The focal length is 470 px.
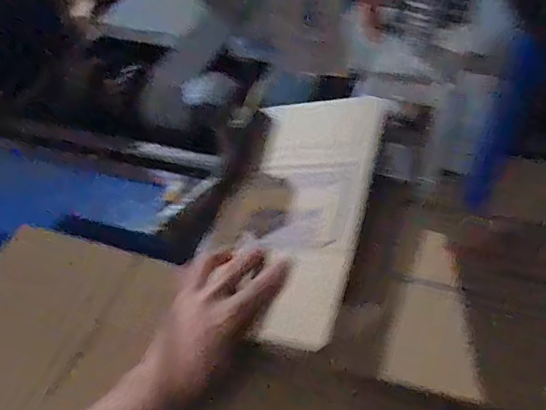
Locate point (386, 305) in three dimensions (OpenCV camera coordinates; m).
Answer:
(0.099, 0.088, 0.403)

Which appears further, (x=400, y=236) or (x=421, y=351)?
(x=400, y=236)

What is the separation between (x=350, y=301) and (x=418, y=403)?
97 millimetres

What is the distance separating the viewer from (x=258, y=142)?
0.520 m

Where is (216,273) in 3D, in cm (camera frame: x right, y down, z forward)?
(-4.7, 5.8, 39.6)

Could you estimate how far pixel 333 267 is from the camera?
0.395 m

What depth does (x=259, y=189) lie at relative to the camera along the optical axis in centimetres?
48.4

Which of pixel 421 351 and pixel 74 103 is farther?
pixel 74 103

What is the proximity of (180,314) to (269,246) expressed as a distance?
103mm

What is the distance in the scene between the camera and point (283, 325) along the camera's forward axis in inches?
14.80

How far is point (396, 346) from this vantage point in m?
0.385

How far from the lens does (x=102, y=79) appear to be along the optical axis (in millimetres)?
704

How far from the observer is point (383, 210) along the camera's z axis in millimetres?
437

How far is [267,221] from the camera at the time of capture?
1.497 ft

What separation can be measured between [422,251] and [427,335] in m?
0.078

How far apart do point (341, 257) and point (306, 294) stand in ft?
0.146

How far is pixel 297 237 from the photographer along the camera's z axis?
17.05 inches

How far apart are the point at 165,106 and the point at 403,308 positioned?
1.710ft

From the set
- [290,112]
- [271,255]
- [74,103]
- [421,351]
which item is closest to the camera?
[421,351]

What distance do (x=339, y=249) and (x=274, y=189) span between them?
108 mm

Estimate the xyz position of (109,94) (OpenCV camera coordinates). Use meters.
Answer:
(-0.239, -0.161, 0.710)

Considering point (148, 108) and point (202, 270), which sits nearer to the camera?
point (202, 270)

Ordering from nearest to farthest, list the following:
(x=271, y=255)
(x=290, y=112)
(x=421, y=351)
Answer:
(x=421, y=351) < (x=271, y=255) < (x=290, y=112)
